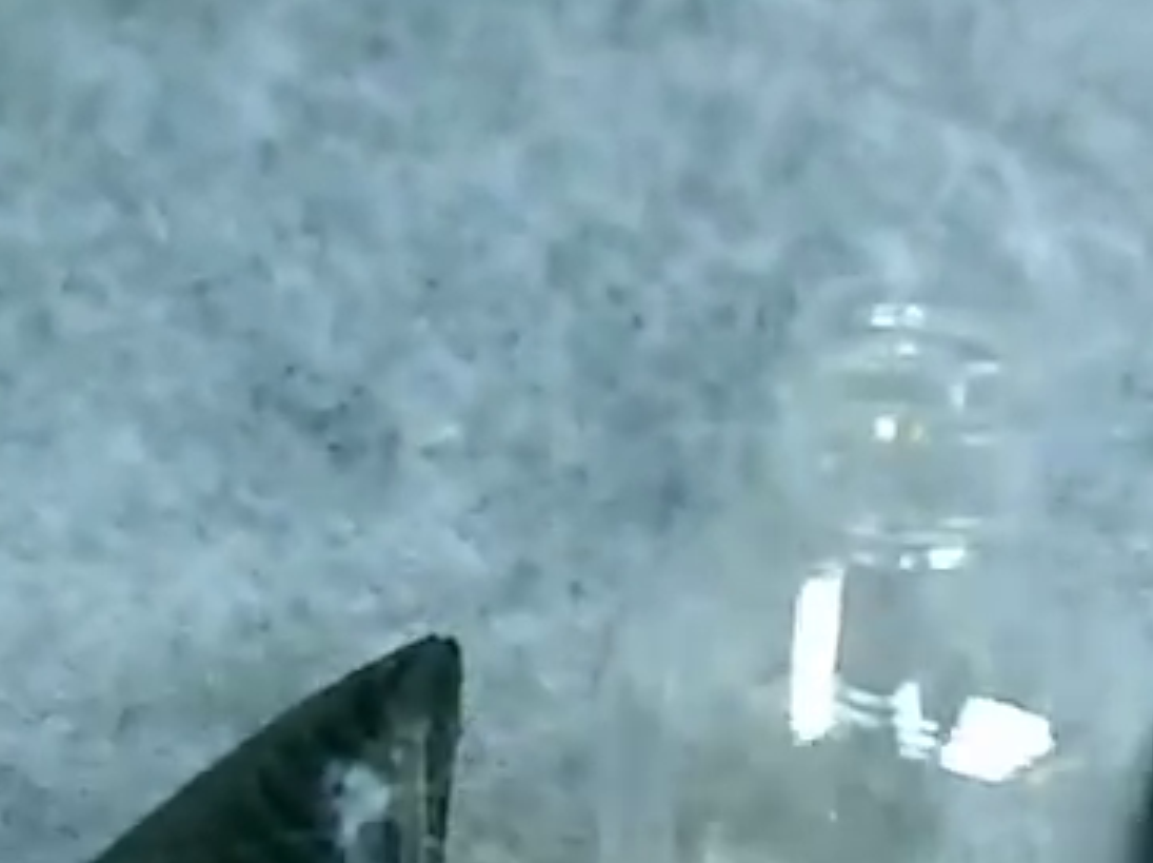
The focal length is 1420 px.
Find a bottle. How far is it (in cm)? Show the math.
Location: (867, 829)
Edge pixels: (604, 733), (1088, 733)
Size in pixels = 1088 - 604 = 484 px
Real size ≈ 4.2 cm
Depth = focal length * real size / size in pixels = 1420 * 4.2 / 484 = 12.3 cm
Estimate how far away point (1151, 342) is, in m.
0.115
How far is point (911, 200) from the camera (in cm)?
11.1
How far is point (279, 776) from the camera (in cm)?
10.4
